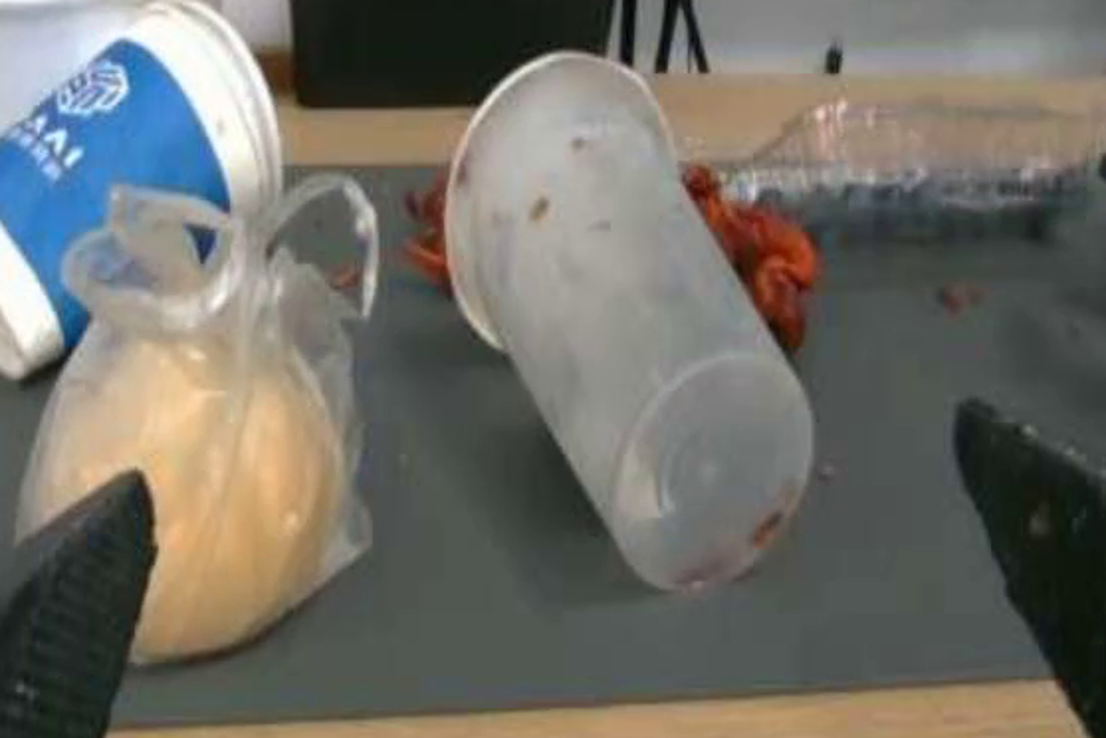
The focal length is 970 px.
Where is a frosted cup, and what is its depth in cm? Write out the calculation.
Position in the image: (625, 316)
Endpoints: (519, 377), (733, 267)
Size in pixels = sqrt((733 - 519)^2 + (377 - 267)^2) = 241 px
Real size ≈ 6.6 cm
Depth = focal length * real size / size in pixels = 970 * 6.6 / 241 = 26.6 cm
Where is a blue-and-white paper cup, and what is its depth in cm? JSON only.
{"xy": [84, 165], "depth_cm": 35.7}
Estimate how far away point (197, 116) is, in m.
0.380
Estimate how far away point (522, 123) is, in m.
0.322
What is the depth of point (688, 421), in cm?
23.9
